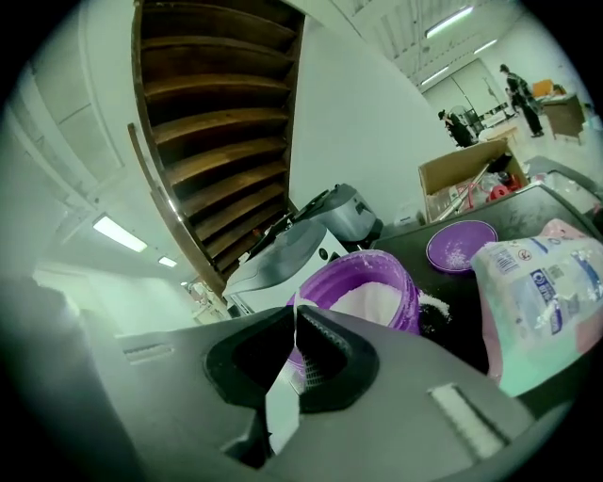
Is the spot at pixel (368, 260) nearer the camera than the spot at pixel (408, 215) is? yes
Q: distance between the spot at pixel (258, 249) and the spot at pixel (388, 146)? Roughly is fine. 127 centimeters
Please report the distance between the lens and the spot at pixel (258, 249). Roughly is fine. 61 centimeters
Which one is more distant from the lens: the spot at pixel (243, 215) or the spot at pixel (333, 253)? the spot at pixel (243, 215)
Find the distance between the spot at pixel (251, 264) and the camera. Roughly is fine. 56 centimeters
